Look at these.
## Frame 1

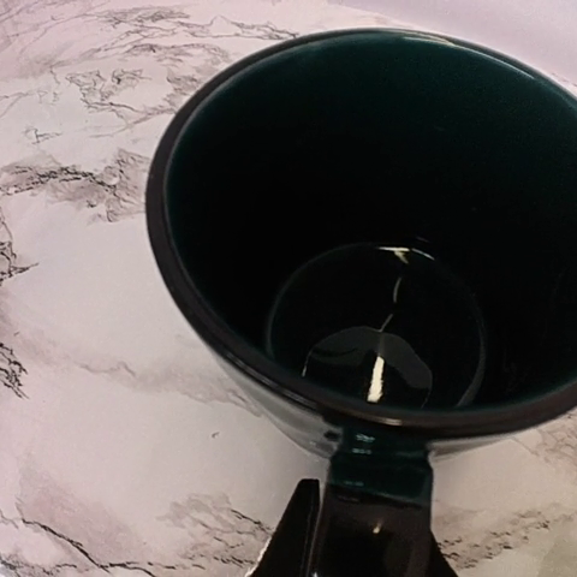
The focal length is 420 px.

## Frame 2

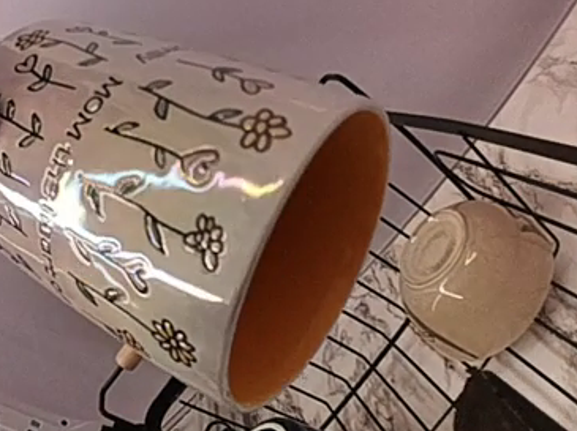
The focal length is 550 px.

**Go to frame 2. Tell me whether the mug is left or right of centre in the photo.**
left

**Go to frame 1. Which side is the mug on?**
right

